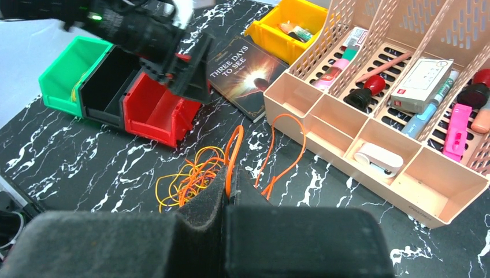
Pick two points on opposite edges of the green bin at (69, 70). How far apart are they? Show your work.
True size ≈ 18.5 cm
Opposite edges: (55, 109), (85, 37)
Size in pixels = √((85 - 55)² + (109 - 37)²) = 78 px
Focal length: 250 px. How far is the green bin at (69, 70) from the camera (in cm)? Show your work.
Depth = focal length × true size / size in pixels = 250 × 18.5 / 78 = 59.3 cm
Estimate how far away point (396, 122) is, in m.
0.463
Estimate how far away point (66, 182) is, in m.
0.508
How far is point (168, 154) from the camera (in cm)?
50.4
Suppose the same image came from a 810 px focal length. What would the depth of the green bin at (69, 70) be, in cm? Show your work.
Depth = focal length × true size / size in pixels = 810 × 18.5 / 78 = 192.1 cm
